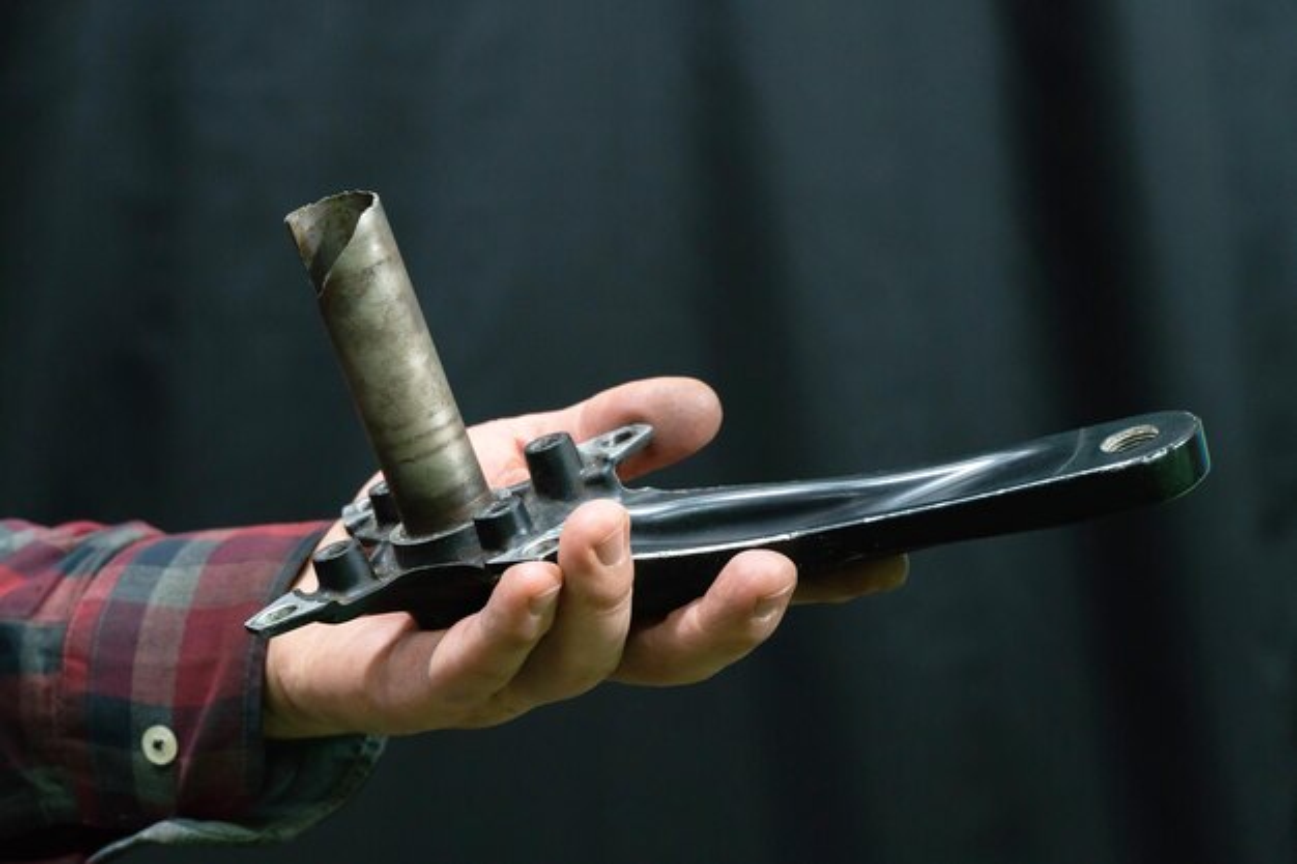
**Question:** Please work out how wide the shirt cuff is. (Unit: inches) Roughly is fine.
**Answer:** 3

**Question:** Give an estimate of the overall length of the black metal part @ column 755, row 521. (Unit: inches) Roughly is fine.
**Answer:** 8

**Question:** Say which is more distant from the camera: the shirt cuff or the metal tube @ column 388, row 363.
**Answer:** shirt cuff

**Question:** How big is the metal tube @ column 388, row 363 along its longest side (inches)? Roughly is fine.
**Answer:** 3

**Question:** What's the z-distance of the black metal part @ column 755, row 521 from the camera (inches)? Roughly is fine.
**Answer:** 21

